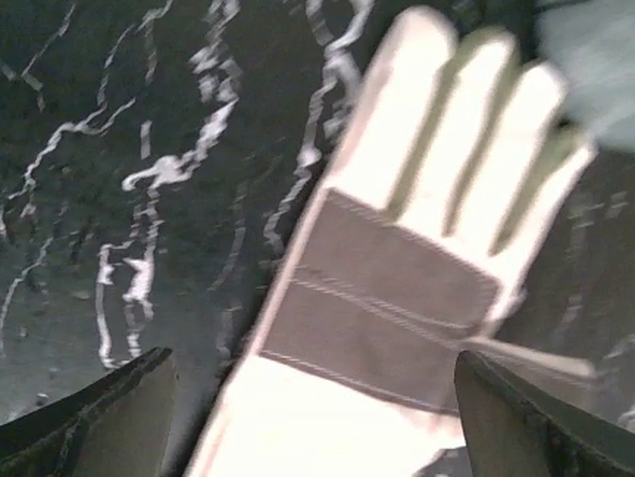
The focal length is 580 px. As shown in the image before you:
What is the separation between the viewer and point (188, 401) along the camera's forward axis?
221mm

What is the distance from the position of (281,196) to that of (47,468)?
0.16 metres

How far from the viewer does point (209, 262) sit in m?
0.22

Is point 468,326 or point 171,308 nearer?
point 171,308

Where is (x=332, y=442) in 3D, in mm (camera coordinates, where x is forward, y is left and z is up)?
(243, -7, -88)

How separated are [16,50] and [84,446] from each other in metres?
0.13

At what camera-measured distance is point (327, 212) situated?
0.23 metres

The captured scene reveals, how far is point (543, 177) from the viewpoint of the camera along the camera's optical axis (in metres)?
0.29

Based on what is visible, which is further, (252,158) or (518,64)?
(518,64)

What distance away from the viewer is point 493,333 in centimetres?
30.1

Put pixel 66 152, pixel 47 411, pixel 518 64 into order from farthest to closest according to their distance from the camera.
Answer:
pixel 518 64 → pixel 66 152 → pixel 47 411

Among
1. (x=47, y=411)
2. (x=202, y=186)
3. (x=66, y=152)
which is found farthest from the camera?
(x=202, y=186)

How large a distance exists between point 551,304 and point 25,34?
0.29m

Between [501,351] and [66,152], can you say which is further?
[501,351]

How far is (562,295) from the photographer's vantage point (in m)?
0.33

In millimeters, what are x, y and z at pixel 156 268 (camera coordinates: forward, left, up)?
(206, 58, -11)

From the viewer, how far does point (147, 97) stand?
19.5 cm

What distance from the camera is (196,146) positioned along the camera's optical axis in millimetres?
206

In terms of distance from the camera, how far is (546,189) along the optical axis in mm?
294

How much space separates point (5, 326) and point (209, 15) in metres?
0.12

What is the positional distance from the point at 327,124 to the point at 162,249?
81 millimetres

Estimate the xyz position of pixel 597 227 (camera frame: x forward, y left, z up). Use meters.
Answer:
(0.338, -0.164, 0.006)

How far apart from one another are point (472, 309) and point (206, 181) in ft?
0.50
